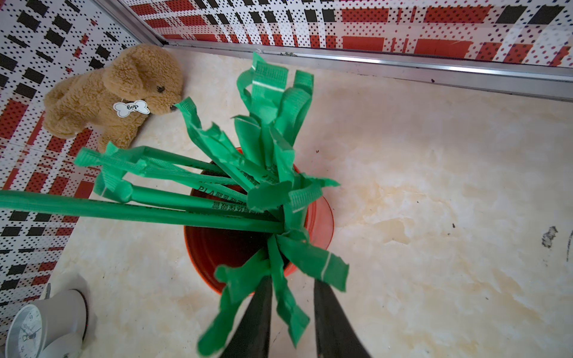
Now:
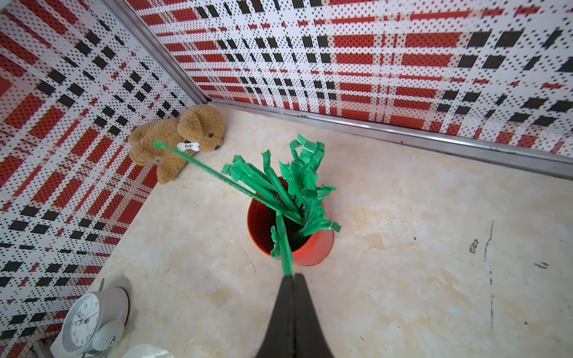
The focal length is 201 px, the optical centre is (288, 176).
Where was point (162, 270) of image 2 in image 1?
[120, 269]
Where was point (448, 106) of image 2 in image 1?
[522, 10]
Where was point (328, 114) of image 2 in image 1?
[323, 47]
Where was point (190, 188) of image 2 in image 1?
hidden
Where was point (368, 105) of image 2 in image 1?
[383, 26]
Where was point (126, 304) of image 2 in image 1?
[83, 311]
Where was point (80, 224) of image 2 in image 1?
[11, 218]
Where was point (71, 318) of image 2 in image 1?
[16, 332]
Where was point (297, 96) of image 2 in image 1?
[277, 22]
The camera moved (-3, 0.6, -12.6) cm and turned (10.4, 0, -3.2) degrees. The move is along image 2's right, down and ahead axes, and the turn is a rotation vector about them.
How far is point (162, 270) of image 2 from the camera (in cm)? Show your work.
In image 1: (120, 269)
Lens distortion: small
With the camera's turn undone = (120, 269) rotated by (-10.4, 0, 3.2) degrees = (96, 307)
Disparity in x = 96 − 162 = -66 px
Pixels from centre = 96 − 288 = -192 px
Depth = (focal length × move right − pixels from centre × move ahead) ÷ disparity = (201 × (-3) − (-192) × (-12.6)) ÷ (-66) = (-603 − 2419.2) ÷ (-66) = -3022.2 ÷ (-66) = 45.8 cm
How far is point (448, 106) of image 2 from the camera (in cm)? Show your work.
In image 1: (522, 10)
Lens distortion: small, but non-square pixels can throw off triangulation
Estimated depth ≈ 38.1 cm
